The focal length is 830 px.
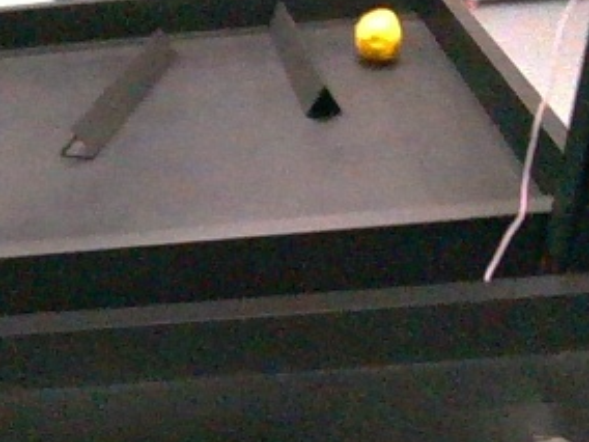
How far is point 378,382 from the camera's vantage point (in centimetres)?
72.7

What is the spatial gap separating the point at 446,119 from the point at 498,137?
0.251ft

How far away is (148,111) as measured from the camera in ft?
3.763

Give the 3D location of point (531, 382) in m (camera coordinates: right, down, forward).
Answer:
(0.202, 0.140, 0.729)

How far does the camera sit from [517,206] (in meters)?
0.808

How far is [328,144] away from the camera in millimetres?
1053

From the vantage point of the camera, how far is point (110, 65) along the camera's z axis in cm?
128.6

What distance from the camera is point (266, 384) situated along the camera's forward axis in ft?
2.367

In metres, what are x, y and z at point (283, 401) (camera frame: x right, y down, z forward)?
(-0.010, 0.155, 0.705)

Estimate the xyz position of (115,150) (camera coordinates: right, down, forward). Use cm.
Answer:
(-23.1, -9.0, 105.2)

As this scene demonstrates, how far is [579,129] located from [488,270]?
15.1 centimetres

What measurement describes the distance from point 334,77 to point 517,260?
1.613ft

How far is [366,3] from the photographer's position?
4.600 ft

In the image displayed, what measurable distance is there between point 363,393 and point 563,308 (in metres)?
0.182

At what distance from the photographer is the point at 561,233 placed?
2.560 feet

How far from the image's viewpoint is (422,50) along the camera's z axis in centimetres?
129.0
